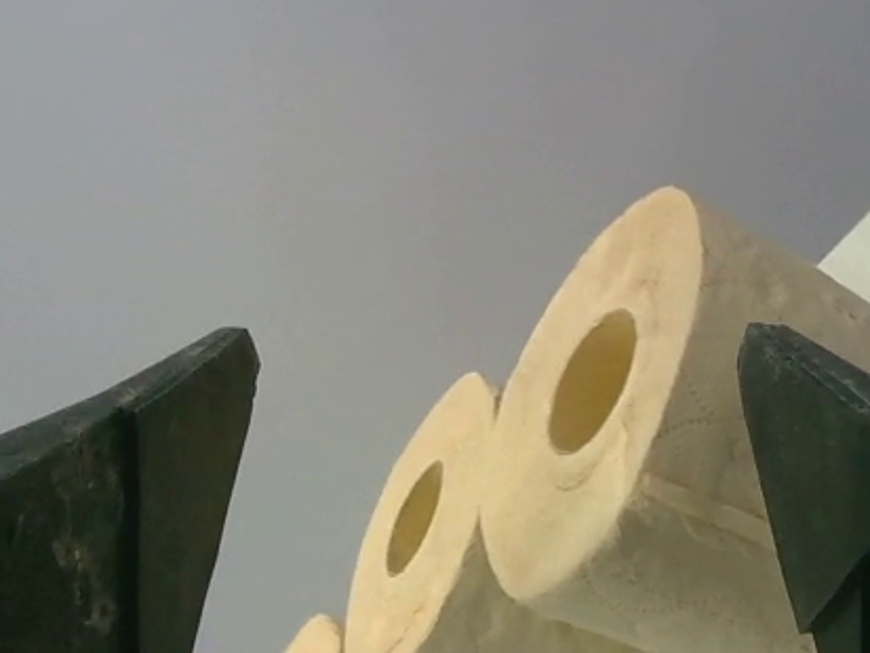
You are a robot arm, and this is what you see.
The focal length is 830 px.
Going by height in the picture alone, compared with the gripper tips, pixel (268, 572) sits lower.
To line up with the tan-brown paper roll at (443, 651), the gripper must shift left.
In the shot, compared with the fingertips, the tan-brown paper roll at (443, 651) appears lower.
